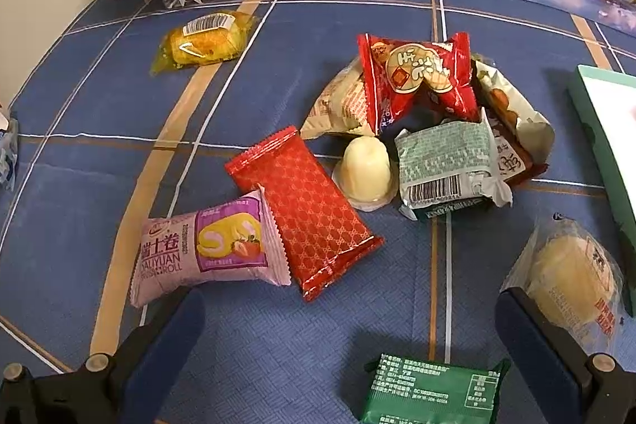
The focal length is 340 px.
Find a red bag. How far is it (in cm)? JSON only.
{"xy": [419, 76], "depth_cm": 21.2}
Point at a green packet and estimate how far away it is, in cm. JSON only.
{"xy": [432, 399], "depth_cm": 15.6}
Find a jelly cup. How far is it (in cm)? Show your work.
Location: (364, 174)
Edge pixels: (342, 191), (388, 158)
Apparent size = √((388 − 342)² + (191 − 158)²) = 57 px
True size ≈ 4.0 cm
Depth = focal length × true size / apparent size = 340 × 4.0 / 57 = 23.9 cm
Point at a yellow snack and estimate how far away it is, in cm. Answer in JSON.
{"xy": [204, 45], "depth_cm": 30.5}
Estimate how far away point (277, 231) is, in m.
0.212
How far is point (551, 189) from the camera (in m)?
0.243
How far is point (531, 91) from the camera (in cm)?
29.7
